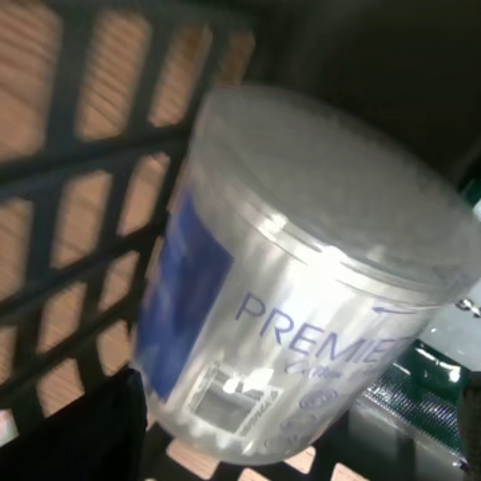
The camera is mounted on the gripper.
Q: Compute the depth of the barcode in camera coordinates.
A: I'd say 4.3 inches.
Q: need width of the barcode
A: Looks like 0.5 inches.
